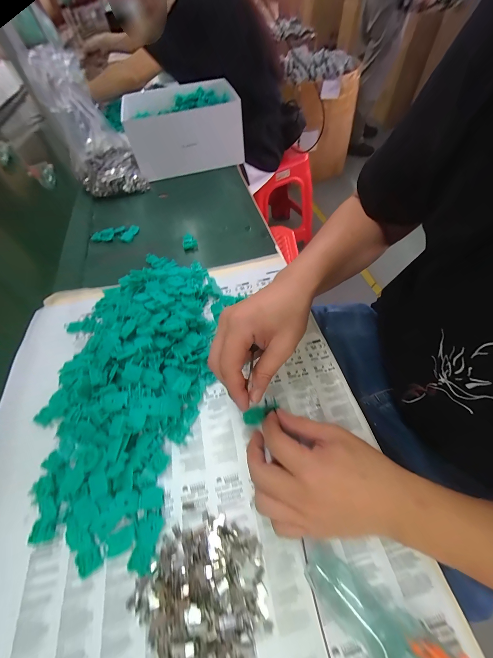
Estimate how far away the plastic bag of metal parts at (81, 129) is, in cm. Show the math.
Edges: (45, 43), (120, 194)
True size: about 34.5 cm
Size in the image = sqrt((120 - 45)^2 + (194 - 43)^2) = 169 px
Focal length: about 250 px
Depth = focal length * true size / size in the image = 250 * 34.5 / 169 = 51.0 cm
